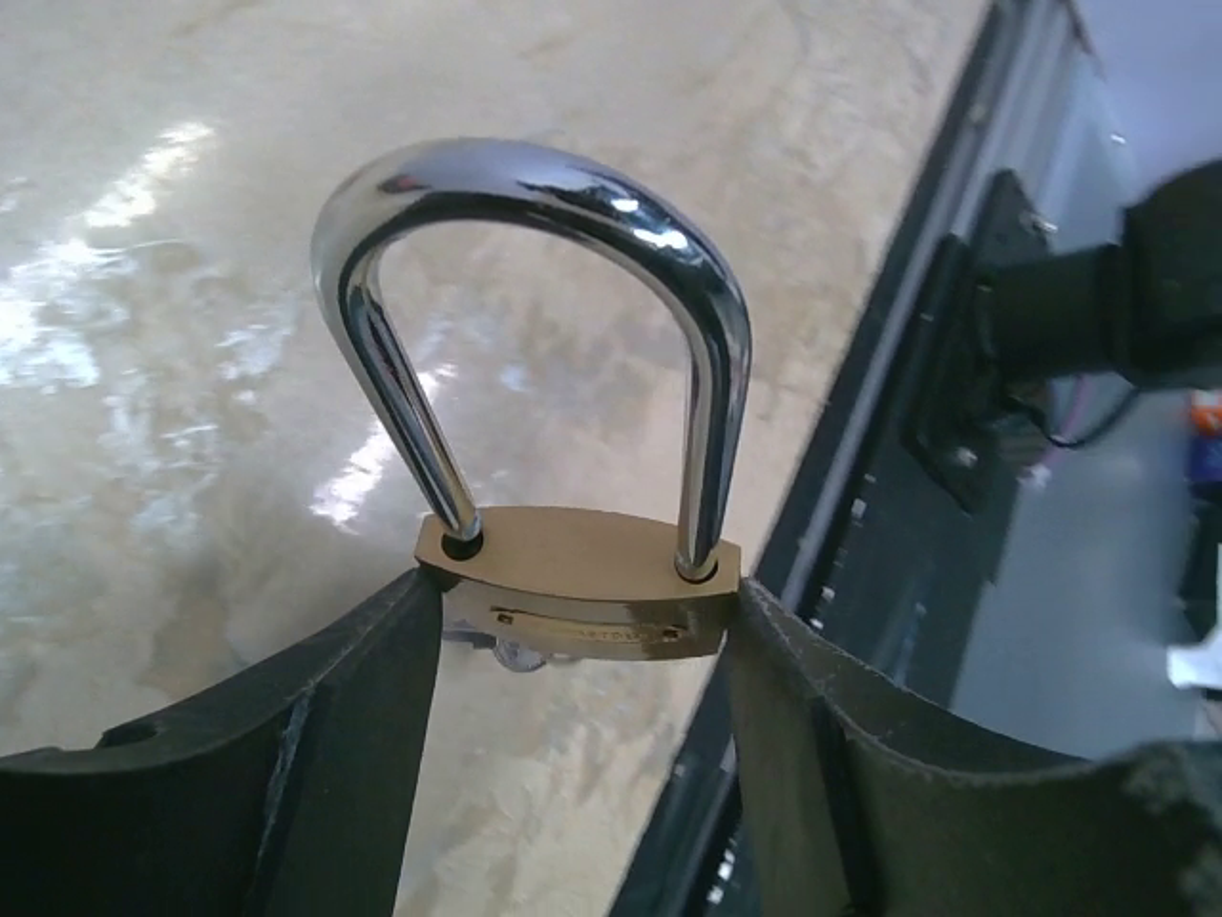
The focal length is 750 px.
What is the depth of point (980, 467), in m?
0.385
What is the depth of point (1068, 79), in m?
0.510
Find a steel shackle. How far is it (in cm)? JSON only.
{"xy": [566, 195], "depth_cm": 6.8}
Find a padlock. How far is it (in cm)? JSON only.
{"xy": [587, 583], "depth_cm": 12.9}
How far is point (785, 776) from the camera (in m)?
0.090
